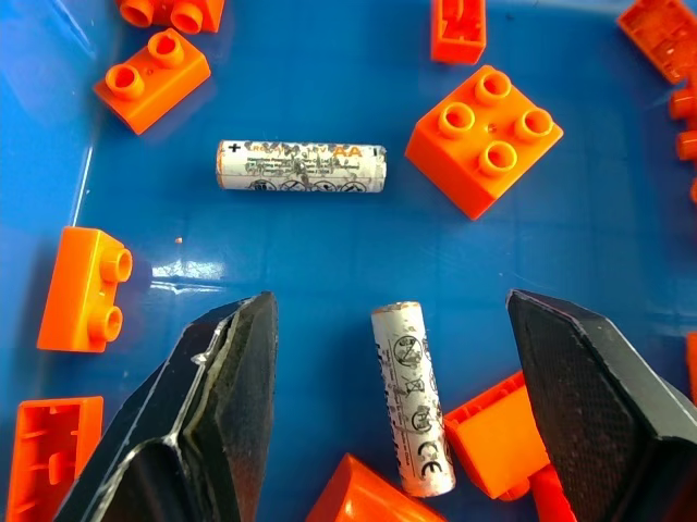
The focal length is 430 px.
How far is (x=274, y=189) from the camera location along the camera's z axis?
0.416ft

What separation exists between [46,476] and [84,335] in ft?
0.108

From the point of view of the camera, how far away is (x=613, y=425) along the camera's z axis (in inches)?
2.46

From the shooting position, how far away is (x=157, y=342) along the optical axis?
0.122m

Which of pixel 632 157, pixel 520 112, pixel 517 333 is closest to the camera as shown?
pixel 517 333

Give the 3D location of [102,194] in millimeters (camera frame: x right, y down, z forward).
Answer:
(-75, -21, 132)

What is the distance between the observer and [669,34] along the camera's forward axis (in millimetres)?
147

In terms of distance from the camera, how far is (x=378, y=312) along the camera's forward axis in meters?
0.114

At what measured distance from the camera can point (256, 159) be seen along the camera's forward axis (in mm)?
121

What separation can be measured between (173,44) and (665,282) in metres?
0.173

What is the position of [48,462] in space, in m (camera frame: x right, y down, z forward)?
(-0.069, 0.047, 0.100)

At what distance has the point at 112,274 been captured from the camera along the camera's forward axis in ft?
0.378

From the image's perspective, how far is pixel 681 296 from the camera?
13.5 cm

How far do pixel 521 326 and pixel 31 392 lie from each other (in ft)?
0.414

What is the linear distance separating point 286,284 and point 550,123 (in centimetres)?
8.9

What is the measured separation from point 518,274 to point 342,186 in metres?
0.061

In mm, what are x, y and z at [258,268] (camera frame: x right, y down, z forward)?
(-26, 2, 129)

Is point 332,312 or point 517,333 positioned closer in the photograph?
point 517,333

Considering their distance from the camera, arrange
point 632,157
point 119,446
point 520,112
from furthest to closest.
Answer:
point 632,157
point 520,112
point 119,446

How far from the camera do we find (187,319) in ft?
0.407

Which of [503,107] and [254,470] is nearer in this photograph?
[254,470]

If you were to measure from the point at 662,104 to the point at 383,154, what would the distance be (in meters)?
0.108

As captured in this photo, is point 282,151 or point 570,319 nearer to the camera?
point 570,319
